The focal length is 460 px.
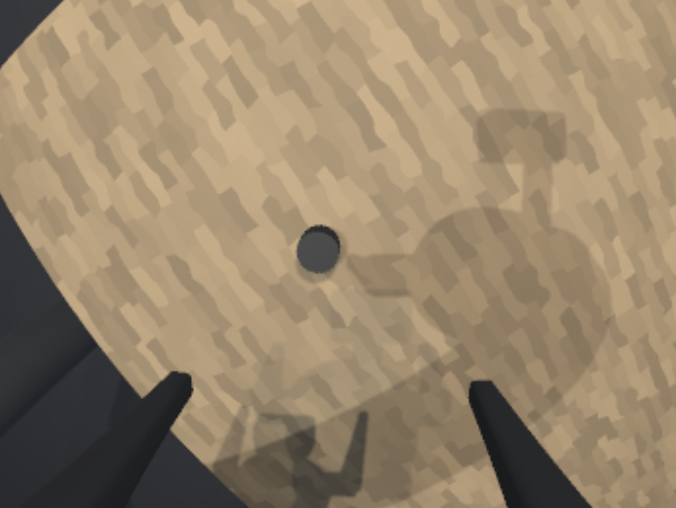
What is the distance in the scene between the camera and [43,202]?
0.31m

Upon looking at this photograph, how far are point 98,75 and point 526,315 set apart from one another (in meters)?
0.36

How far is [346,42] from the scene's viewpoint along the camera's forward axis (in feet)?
0.90

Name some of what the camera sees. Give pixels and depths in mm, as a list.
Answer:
- cap [319, 249]: 290 mm

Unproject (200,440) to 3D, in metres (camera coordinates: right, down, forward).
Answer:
(-0.117, 0.158, 0.360)

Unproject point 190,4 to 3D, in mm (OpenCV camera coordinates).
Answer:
(-103, -164, 270)

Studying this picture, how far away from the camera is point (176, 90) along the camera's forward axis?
28.6cm

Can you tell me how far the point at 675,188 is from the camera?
288 millimetres

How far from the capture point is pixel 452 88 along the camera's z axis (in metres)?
0.28

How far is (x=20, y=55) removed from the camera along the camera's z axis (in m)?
0.28

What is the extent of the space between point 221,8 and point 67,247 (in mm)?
211

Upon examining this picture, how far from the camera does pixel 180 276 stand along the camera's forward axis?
1.053ft

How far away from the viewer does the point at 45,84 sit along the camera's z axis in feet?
0.94
